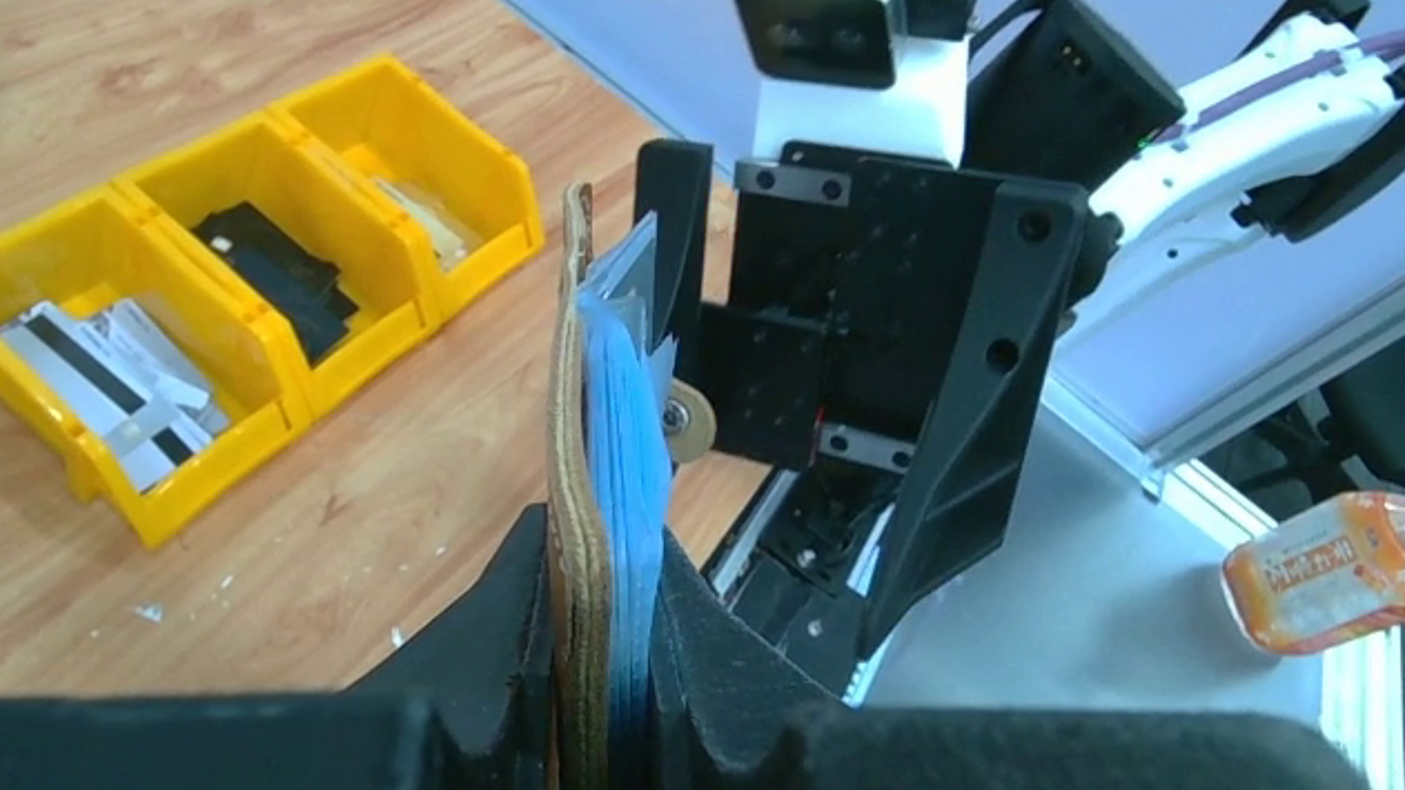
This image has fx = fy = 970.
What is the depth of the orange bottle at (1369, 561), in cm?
74.5
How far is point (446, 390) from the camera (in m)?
0.66
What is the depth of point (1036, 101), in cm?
30.7
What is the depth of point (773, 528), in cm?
70.6
